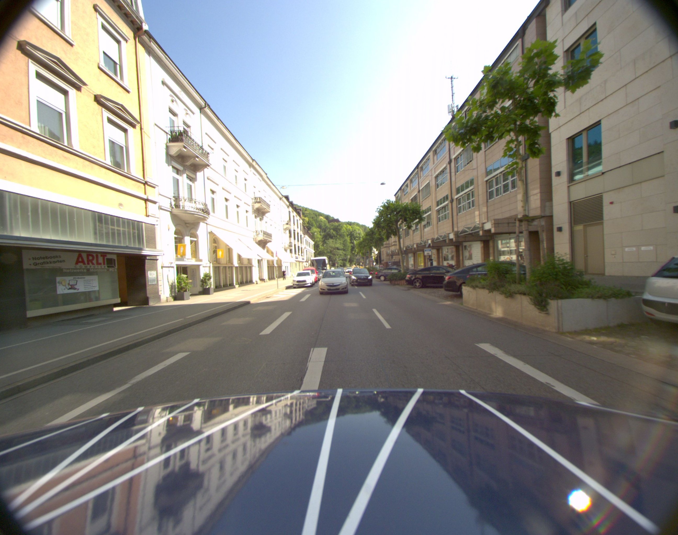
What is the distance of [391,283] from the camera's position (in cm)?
2054

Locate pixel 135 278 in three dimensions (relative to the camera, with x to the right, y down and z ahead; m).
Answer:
(-10.41, 0.43, 12.11)

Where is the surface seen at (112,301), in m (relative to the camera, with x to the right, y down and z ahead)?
(-9.87, 1.33, 10.30)

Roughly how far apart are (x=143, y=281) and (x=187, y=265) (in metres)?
3.56

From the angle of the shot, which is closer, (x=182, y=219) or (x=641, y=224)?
(x=641, y=224)

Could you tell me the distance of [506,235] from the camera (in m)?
16.7

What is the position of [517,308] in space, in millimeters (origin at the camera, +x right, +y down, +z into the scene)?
(4459, 955, 5995)

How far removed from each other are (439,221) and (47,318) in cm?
3370

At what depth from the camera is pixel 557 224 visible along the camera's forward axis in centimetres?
1447

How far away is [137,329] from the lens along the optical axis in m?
7.59

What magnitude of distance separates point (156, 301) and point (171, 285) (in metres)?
1.65

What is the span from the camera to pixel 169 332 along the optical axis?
697cm

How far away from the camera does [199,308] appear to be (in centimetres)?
1165

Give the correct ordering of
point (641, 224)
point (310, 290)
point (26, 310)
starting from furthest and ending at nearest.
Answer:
point (310, 290) > point (641, 224) > point (26, 310)

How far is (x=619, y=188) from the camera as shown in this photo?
11.3 meters

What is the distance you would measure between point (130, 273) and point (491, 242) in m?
25.7

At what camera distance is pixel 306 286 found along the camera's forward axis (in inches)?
801

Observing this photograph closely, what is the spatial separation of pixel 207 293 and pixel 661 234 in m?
24.1

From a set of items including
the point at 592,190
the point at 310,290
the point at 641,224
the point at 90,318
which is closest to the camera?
the point at 90,318

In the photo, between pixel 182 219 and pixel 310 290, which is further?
pixel 310 290

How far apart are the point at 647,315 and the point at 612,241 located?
10796 mm

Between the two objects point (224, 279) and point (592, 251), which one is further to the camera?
point (224, 279)

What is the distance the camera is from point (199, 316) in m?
9.52
